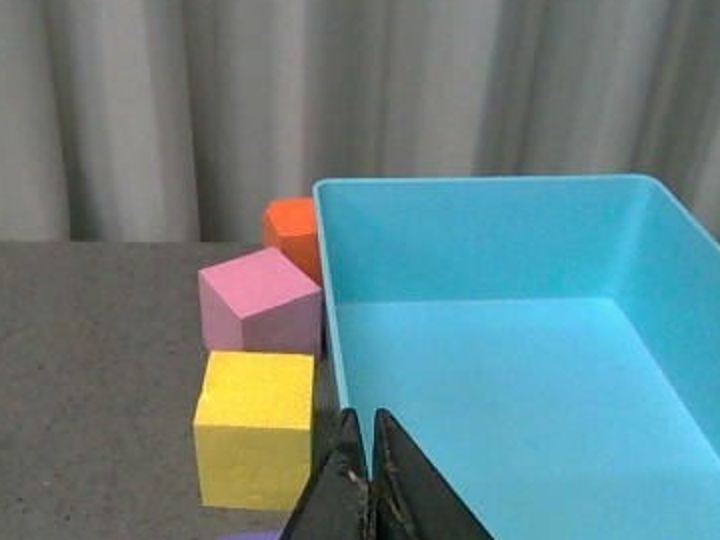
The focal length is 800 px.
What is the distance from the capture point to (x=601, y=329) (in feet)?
1.931

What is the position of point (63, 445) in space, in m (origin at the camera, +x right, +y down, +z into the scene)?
(-0.178, 0.105, 0.463)

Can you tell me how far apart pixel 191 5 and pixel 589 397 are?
0.400 metres

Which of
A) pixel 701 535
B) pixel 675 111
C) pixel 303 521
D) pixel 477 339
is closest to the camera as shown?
pixel 303 521

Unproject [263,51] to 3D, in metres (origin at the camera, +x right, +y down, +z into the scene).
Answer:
(-0.077, -0.173, 0.622)

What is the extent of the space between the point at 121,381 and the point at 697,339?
14.30 inches

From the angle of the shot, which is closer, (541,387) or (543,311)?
(541,387)

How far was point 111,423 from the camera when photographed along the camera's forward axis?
0.480 m

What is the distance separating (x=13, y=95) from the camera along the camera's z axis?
58.8 cm

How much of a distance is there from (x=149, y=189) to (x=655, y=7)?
40.9 centimetres

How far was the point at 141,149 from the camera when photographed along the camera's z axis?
62.1 centimetres

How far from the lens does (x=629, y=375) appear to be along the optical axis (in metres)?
0.547

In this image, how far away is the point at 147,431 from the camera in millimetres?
477

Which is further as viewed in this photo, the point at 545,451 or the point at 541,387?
the point at 541,387

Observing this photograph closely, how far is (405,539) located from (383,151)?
635 mm

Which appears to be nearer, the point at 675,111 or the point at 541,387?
the point at 541,387

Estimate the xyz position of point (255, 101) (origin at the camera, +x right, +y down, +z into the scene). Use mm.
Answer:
(-87, -139, 647)

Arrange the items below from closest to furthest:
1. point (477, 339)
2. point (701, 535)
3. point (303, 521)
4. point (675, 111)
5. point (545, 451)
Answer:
point (303, 521), point (701, 535), point (545, 451), point (477, 339), point (675, 111)

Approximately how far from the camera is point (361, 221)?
56.6 centimetres

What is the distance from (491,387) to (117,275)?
30.0 cm

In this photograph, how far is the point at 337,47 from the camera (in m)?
0.627

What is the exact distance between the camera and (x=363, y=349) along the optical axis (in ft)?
1.810

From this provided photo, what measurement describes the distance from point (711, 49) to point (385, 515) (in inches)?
25.71
